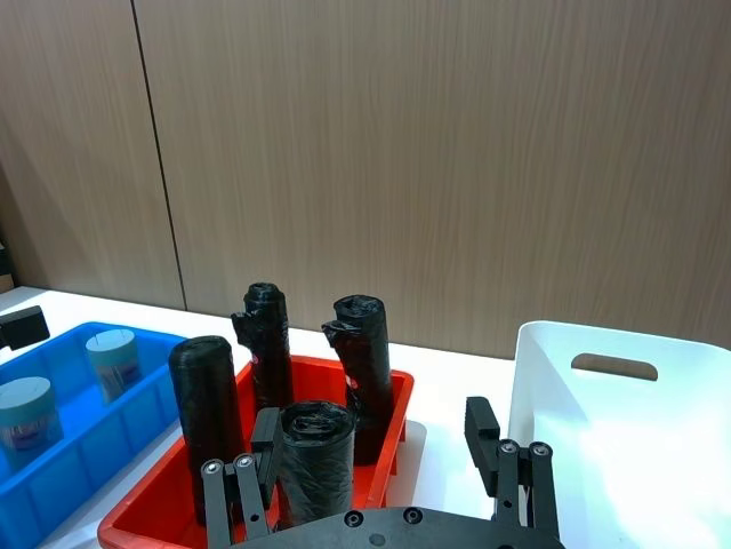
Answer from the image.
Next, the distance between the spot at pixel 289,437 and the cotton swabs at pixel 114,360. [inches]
13 inches
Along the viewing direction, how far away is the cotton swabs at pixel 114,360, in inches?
19 inches
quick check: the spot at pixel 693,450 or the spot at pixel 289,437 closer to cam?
the spot at pixel 289,437
